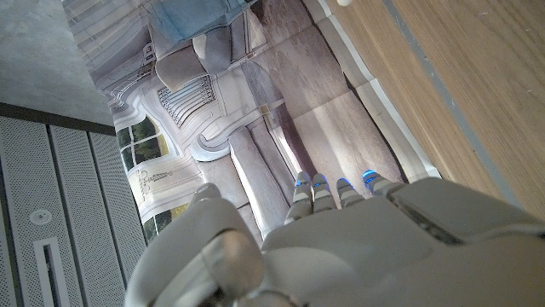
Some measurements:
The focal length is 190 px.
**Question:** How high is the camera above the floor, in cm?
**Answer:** The camera is at 20.8 centimetres.

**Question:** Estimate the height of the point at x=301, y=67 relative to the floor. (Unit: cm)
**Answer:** It's 14.3 centimetres up.

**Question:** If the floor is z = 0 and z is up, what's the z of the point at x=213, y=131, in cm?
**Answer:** Its height is 44.3 centimetres.

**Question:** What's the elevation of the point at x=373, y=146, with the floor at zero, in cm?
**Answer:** It's 8.1 centimetres up.

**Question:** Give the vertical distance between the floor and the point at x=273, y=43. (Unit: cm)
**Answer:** It's 18.3 centimetres up.

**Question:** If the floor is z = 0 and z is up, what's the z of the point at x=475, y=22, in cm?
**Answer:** It's 0.0 centimetres up.

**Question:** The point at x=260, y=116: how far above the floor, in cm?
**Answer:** It's 29.5 centimetres up.

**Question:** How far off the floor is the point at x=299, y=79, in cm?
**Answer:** It's 16.3 centimetres up.

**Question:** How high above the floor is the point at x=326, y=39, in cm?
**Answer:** It's 5.0 centimetres up.

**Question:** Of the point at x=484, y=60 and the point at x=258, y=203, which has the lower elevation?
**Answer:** It's the point at x=484, y=60.

